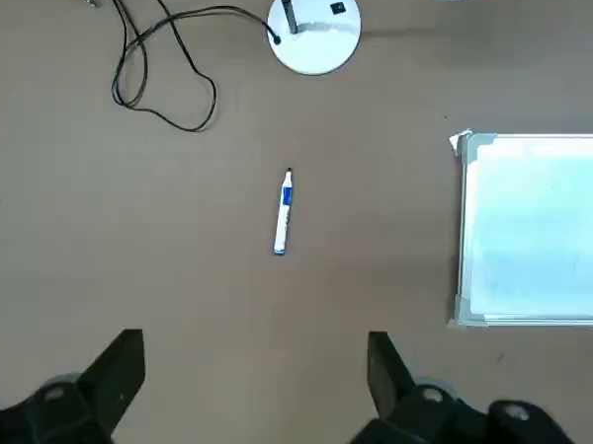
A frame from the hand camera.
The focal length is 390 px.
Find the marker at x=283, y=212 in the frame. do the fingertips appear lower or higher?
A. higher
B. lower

B. lower

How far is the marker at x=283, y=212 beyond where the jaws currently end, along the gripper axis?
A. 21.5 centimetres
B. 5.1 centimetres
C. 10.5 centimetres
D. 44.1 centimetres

D. 44.1 centimetres

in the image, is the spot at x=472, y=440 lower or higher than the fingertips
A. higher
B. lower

B. lower

